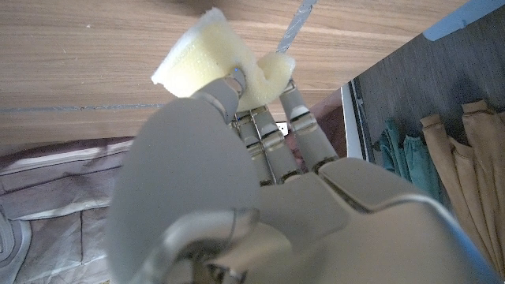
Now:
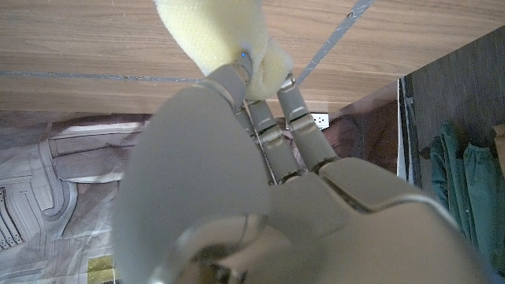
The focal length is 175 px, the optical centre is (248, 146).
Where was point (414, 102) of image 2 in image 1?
[364, 102]
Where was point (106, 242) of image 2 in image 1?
[70, 279]
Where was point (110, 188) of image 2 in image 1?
[72, 220]
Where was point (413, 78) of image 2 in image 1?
[360, 81]
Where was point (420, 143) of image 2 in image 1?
[371, 138]
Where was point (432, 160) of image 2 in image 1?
[382, 151]
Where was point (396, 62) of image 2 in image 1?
[325, 81]
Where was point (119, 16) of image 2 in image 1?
[71, 60]
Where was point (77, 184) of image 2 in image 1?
[31, 222]
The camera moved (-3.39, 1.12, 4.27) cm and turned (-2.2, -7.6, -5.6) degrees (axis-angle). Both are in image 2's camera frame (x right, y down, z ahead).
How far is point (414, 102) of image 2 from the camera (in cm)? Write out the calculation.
Match in image 1: (364, 102)
Lens distortion: small
With the camera's turn undone = (364, 102) rotated by (2.2, 7.6, 5.6) degrees = (407, 104)
Parallax in x = 407 − 414 = -7 px, too small to triangulate
Depth ≈ 148.1 cm
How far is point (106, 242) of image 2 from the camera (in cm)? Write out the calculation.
Match in image 1: (70, 279)
Lens distortion: small, but non-square pixels can throw off triangulation
Depth ≈ 54.9 cm
